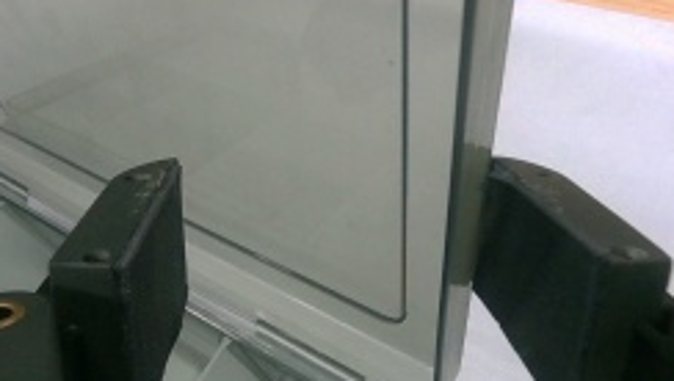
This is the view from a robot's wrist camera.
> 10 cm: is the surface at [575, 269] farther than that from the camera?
No.
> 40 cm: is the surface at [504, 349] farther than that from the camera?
No.
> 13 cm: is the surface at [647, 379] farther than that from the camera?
No.
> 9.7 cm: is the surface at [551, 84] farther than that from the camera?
Yes.
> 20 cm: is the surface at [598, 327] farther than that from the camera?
No.
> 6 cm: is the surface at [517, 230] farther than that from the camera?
Yes.
